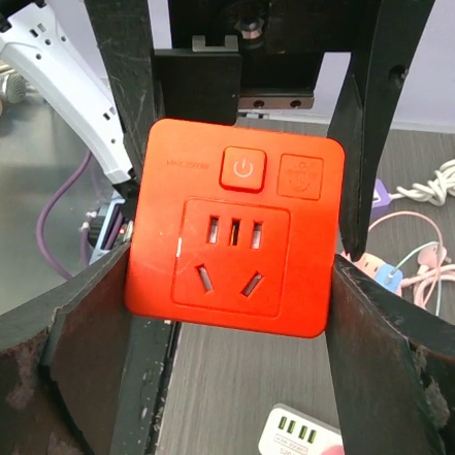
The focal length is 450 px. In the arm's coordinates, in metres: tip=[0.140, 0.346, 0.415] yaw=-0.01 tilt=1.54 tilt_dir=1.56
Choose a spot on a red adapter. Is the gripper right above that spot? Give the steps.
Red adapter: pixel (234, 228)
Going straight down, the gripper lands at: (229, 259)
Error right in the picture: about 0.001 m
Error up in the picture: about -0.002 m
Picture right, in the arm's axes = (cos(yaw), sin(yaw)) = (cos(-0.01), sin(-0.01)) = (1.000, -0.010)
Picture up, in the arm's axes = (-sin(yaw), cos(yaw)) = (0.010, 1.000)
Move = error right * picture right + error up * picture up = 0.001 * (1.000, -0.010) + (-0.002) * (0.010, 1.000) = (0.001, -0.002) m
Target = tip + move = (0.140, 0.346) + (0.001, -0.002) = (0.141, 0.344) m
Length of the move = sqrt(0.001^2 + (-0.002)^2) = 0.002 m
Lined up (within 0.02 m)? 0.002 < 0.02, so yes
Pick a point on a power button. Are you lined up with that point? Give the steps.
Power button: pixel (244, 163)
Going straight down, the gripper lands at: (229, 259)
Error right in the picture: about 0.004 m
Error up in the picture: about 0.013 m
Picture right, in the arm's axes = (cos(yaw), sin(yaw)) = (cos(-0.01), sin(-0.01)) = (1.000, -0.010)
Picture up, in the arm's axes = (-sin(yaw), cos(yaw)) = (0.010, 1.000)
Move = error right * picture right + error up * picture up = 0.004 * (1.000, -0.010) + 0.013 * (0.010, 1.000) = (0.004, 0.013) m
Target = tip + move = (0.140, 0.346) + (0.004, 0.013) = (0.144, 0.359) m
Length of the move = sqrt(0.004^2 + 0.013^2) = 0.014 m
Lined up (within 0.02 m)? 0.014 < 0.02, so yes
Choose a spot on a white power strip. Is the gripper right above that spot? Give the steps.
White power strip: pixel (298, 434)
Going straight down, the gripper lands at: (229, 259)
Error right in the picture: about 0.071 m
Error up in the picture: about 0.015 m, ignoring height (the point only appears below the landing spot because of the viewpoint)
Picture right, in the arm's axes = (cos(yaw), sin(yaw)) = (cos(-0.01), sin(-0.01)) = (1.000, -0.010)
Picture up, in the arm's axes = (-sin(yaw), cos(yaw)) = (0.010, 1.000)
Move = error right * picture right + error up * picture up = 0.071 * (1.000, -0.010) + 0.015 * (0.010, 1.000) = (0.071, 0.014) m
Target = tip + move = (0.140, 0.346) + (0.071, 0.014) = (0.211, 0.360) m
Length of the move = sqrt(0.071^2 + 0.014^2) = 0.072 m
Lined up (within 0.02 m)? 0.072 >= 0.02, so no
